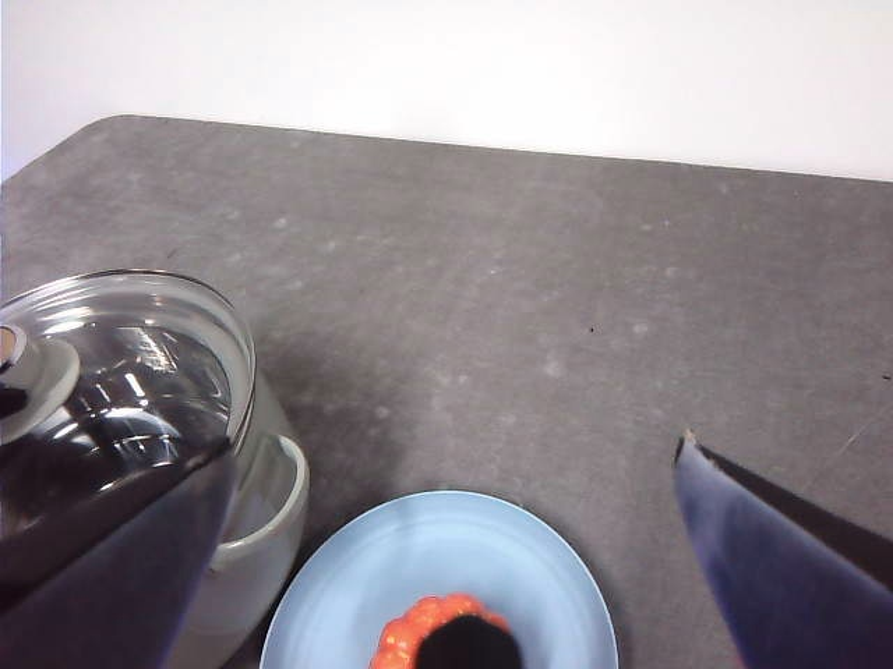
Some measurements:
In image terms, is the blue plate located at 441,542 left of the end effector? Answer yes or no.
Yes.

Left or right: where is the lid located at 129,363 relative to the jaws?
Left.

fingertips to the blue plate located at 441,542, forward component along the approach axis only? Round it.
0.23 m.

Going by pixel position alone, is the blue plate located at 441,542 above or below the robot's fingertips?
Below.

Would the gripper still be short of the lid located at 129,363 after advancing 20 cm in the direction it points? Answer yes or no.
Yes.

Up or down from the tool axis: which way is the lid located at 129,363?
Down.

